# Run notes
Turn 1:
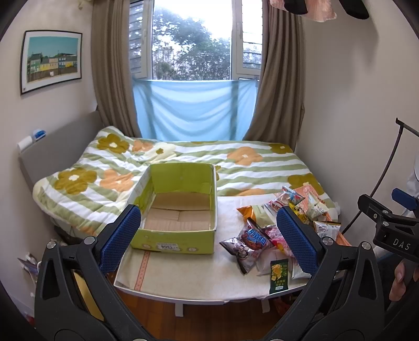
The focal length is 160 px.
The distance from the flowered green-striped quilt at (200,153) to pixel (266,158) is 0.57 m.
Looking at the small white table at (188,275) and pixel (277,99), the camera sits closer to the small white table at (188,275).
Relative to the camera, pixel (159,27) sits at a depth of 1.25 m.
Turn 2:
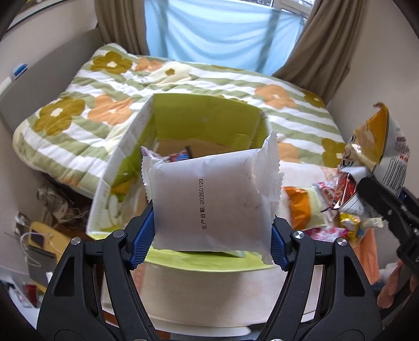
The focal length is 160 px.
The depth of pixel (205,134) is 0.42 m.
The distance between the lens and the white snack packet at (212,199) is 0.10 m.
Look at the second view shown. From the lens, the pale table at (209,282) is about 0.25 m away.
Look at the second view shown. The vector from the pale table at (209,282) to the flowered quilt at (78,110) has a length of 0.93 m.
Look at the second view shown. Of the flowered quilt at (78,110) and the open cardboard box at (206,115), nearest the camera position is the open cardboard box.
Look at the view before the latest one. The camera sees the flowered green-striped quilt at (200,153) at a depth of 1.39 m.
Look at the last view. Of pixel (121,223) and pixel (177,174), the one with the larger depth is pixel (121,223).
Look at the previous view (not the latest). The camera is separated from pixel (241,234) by 0.45 m.
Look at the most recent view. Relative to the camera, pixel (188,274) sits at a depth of 0.25 m.
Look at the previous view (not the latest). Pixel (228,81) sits 1.54 m from the camera.
